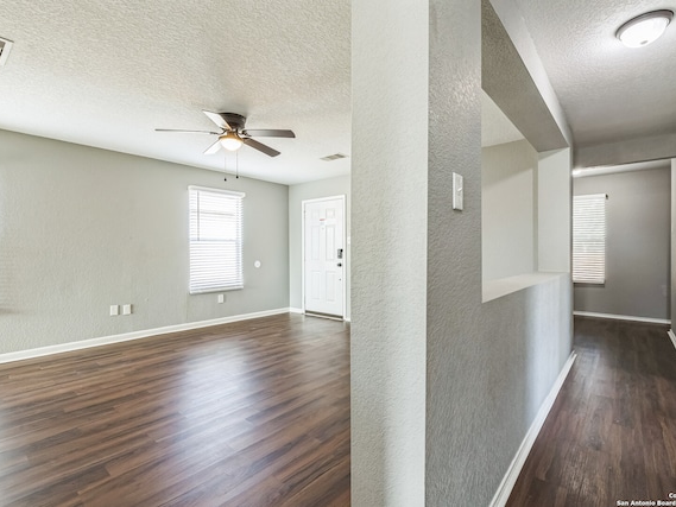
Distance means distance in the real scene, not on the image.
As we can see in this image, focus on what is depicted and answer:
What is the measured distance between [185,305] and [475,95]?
16.6 ft

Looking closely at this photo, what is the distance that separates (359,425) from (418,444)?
0.20 m

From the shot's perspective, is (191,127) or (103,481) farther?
(191,127)

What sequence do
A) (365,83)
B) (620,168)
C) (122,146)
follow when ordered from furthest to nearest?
1. (620,168)
2. (122,146)
3. (365,83)

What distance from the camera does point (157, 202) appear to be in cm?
492

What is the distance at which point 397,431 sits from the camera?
3.34 feet

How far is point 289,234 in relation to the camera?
22.4ft

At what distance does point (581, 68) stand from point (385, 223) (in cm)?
251

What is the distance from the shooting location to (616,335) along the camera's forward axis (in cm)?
473

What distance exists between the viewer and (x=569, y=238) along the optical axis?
3.36m

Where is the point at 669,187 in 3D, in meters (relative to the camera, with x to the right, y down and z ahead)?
(5.21, -1.05, 5.29)

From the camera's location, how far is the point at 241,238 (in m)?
6.01

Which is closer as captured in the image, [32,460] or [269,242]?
[32,460]

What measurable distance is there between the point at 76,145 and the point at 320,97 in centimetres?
331

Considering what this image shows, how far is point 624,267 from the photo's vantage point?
5.73m

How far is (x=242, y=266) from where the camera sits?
19.8ft

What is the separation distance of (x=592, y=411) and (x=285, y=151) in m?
4.13

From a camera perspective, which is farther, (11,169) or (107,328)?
(107,328)

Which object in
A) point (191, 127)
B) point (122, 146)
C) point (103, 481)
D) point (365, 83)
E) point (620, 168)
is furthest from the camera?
point (620, 168)

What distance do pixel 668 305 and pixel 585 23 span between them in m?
5.61

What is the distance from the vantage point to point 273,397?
9.05 feet

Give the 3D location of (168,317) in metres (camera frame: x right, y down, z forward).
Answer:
(-2.53, 0.96, 5.02)

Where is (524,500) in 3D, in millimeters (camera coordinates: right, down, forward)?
(886, 1175, 1599)
